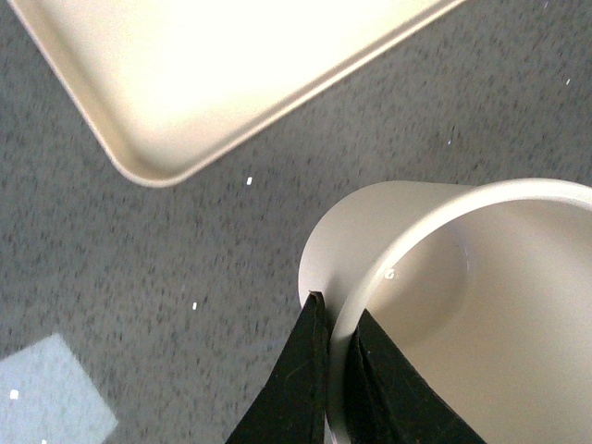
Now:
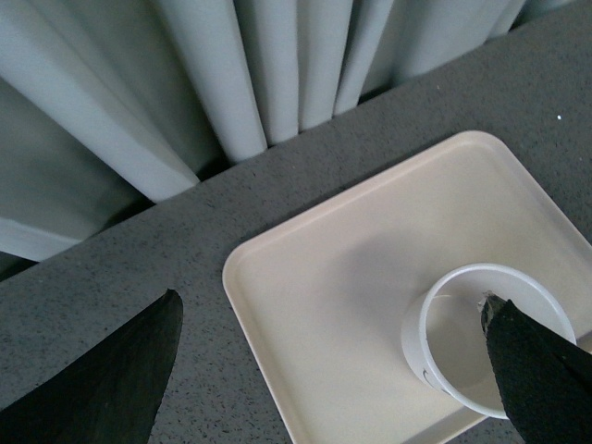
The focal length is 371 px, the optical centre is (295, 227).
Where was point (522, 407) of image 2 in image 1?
on the gripper
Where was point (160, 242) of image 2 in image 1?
out of view
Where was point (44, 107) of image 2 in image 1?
out of view
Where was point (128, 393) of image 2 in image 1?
on the gripper
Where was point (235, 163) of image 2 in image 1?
out of view
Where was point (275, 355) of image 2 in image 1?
[64, 29]
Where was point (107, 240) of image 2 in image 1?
out of view
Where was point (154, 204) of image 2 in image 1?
out of view
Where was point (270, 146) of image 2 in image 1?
out of view
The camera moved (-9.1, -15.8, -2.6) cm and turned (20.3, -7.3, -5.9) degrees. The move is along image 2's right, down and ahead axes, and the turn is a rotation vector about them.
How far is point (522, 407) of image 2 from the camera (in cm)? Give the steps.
In image 1: it moves with the camera, so can't triangulate
Estimated depth ≈ 8.4 cm
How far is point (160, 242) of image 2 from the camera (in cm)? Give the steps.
In image 1: out of view, so can't triangulate
Estimated depth ≈ 36.9 cm
